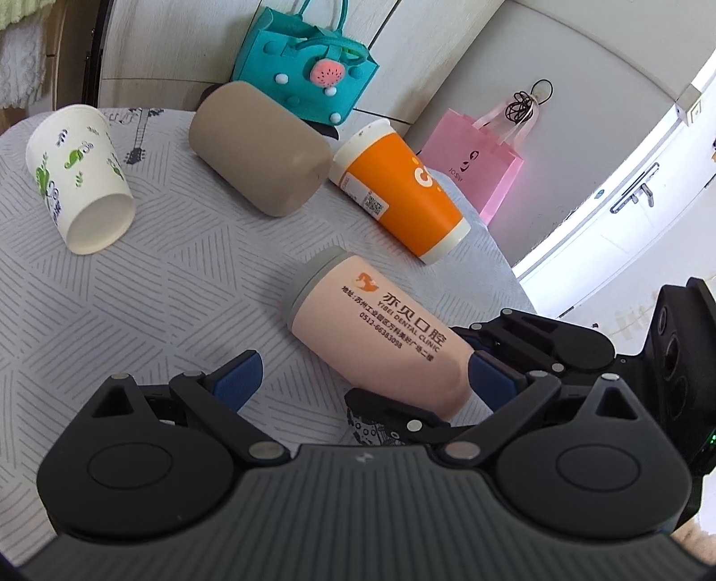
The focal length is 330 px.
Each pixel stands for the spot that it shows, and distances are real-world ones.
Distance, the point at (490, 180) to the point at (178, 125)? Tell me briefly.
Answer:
About 31.0in, straight-line.
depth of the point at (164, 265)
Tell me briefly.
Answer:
7.4in from the camera.
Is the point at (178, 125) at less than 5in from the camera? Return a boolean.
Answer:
False
